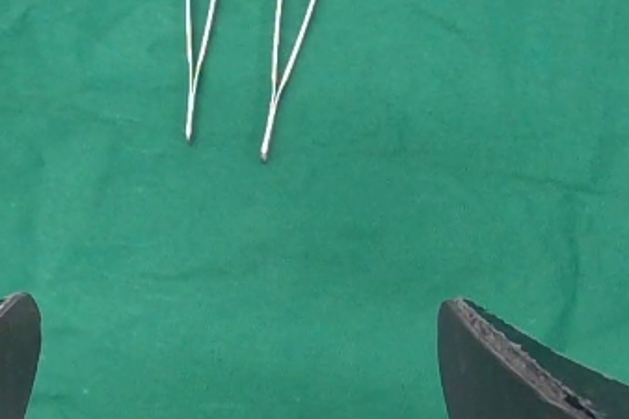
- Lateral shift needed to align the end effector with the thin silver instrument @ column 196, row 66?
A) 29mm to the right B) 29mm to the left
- B)
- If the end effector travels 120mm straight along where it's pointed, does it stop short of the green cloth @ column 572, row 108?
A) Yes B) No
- A)
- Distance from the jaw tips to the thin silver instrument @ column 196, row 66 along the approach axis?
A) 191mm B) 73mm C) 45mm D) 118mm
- A)
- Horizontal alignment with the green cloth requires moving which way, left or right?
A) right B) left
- A)
